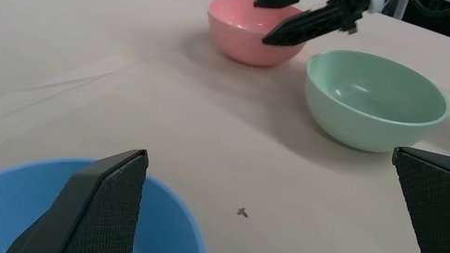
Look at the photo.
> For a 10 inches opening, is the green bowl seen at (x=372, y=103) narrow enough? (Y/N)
Y.
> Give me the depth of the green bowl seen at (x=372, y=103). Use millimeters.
About 374 millimeters.
